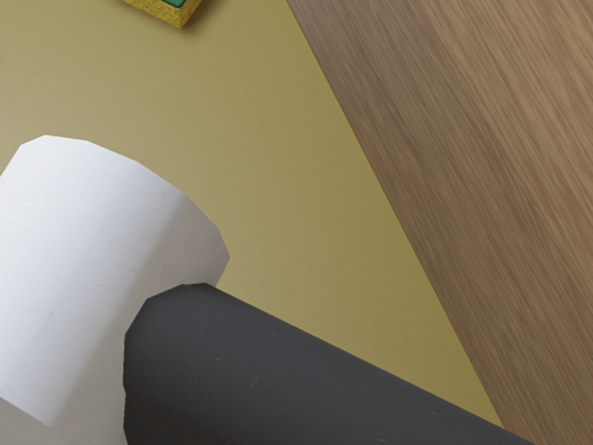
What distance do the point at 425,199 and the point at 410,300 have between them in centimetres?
58.9

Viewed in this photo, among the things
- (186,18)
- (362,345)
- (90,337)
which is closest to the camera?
(90,337)

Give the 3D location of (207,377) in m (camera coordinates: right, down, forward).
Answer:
(-0.034, 0.059, 0.611)

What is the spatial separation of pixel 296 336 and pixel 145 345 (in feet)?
0.201

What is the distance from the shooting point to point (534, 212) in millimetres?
1583

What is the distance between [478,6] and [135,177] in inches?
37.50

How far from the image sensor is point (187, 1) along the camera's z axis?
1450mm

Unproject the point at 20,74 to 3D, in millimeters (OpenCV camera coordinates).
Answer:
(-248, -133, 1444)

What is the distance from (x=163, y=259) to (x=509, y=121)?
975 mm

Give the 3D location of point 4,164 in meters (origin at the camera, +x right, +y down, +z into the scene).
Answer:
(-0.254, -0.050, 1.399)

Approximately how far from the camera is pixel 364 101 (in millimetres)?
2030

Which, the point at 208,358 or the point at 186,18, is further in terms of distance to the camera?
the point at 186,18

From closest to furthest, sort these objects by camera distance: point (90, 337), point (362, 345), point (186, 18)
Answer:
point (90, 337)
point (362, 345)
point (186, 18)

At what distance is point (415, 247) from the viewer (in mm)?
2039

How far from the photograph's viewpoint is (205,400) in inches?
24.06

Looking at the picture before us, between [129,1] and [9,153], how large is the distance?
0.613 ft

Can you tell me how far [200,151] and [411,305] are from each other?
0.764 feet

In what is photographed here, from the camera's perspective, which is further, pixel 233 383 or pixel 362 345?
pixel 362 345

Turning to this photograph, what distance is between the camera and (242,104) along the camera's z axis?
143.3 centimetres

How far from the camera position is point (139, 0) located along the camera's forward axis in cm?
146.5

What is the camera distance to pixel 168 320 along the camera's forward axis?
24.36 inches

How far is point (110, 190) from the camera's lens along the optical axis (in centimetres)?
62.5

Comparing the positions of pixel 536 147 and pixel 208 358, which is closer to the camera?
pixel 208 358
